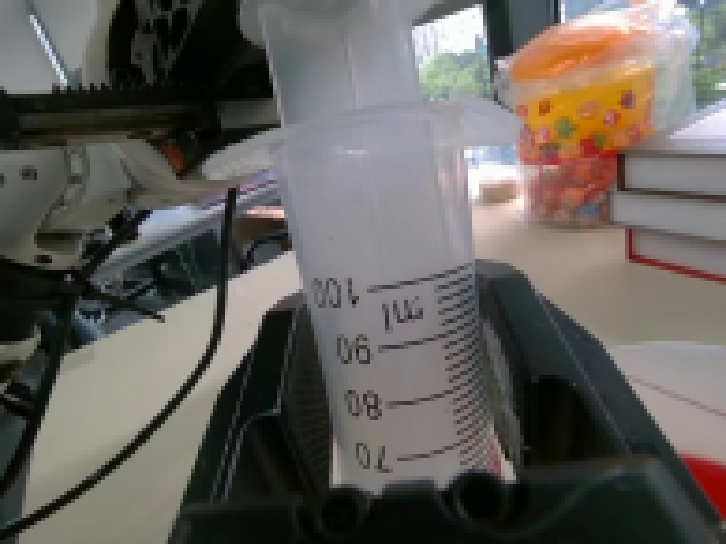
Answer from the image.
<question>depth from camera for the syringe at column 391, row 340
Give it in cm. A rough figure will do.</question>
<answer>The range from the camera to the syringe at column 391, row 340 is 7 cm.</answer>
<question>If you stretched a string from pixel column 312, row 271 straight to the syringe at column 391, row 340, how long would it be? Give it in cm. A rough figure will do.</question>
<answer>As the crow flies, pixel column 312, row 271 to the syringe at column 391, row 340 is 2 cm.</answer>
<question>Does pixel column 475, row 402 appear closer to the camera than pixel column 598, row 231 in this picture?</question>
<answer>Yes</answer>
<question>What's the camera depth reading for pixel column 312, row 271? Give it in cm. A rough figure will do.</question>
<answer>Looking through the camera, pixel column 312, row 271 is about 8 cm away.</answer>
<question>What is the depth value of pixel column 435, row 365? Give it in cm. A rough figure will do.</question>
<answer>The distance from the camera to pixel column 435, row 365 is 8 cm.</answer>
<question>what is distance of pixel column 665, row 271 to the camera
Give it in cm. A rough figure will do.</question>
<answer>As far as I can tell, pixel column 665, row 271 is 38 cm from the camera.</answer>
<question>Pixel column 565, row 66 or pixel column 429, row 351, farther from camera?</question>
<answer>Measured from the camera, the farther of pixel column 565, row 66 and pixel column 429, row 351 is pixel column 565, row 66.</answer>
